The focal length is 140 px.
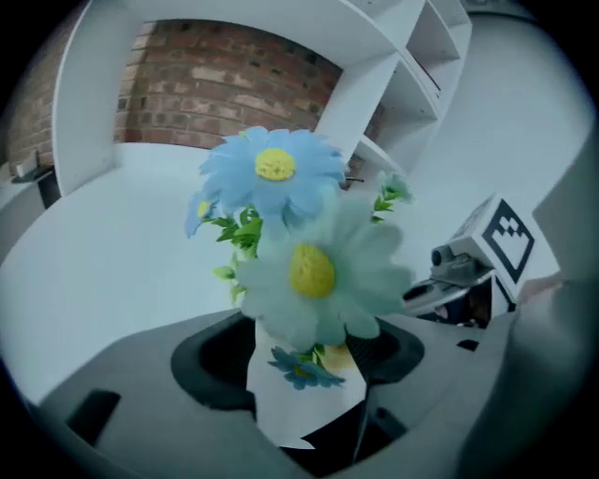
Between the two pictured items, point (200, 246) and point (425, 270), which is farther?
point (425, 270)

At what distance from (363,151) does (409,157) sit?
191mm

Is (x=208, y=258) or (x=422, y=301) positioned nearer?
(x=422, y=301)

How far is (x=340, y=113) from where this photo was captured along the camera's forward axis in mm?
314

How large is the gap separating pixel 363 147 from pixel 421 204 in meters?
0.258

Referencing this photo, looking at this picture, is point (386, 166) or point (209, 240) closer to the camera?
point (209, 240)

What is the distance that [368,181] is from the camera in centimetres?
54.1

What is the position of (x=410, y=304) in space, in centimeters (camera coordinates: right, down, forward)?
(8.7, 5.2, 9.0)

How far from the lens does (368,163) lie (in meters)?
0.543

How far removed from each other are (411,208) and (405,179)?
0.106 meters

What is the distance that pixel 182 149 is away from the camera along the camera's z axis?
32.8 cm

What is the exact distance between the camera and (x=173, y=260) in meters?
0.160

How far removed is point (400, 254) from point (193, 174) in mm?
684

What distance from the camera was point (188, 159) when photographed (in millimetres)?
330

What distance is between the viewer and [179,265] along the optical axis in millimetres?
160

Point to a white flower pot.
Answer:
(301, 401)

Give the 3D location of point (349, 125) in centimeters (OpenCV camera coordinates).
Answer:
(12.1, -28.0, 28.4)

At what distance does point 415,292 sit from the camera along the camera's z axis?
0.128 m
